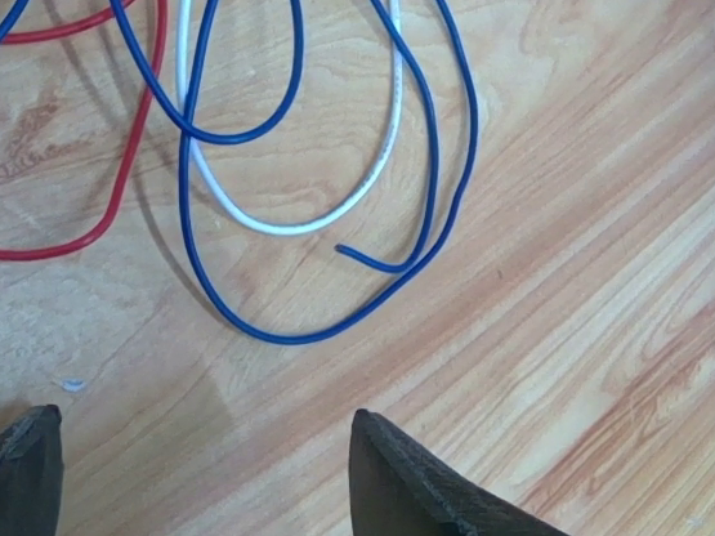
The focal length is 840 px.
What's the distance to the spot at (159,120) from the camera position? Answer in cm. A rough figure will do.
The depth is 16 centimeters.
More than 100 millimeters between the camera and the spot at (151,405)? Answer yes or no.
yes
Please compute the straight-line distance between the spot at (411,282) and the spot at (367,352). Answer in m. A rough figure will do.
About 0.02 meters.
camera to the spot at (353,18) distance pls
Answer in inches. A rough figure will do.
Roughly 8 inches from the viewpoint.
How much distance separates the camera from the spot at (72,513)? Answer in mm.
147 millimeters or so.
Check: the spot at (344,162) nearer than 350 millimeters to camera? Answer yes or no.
yes
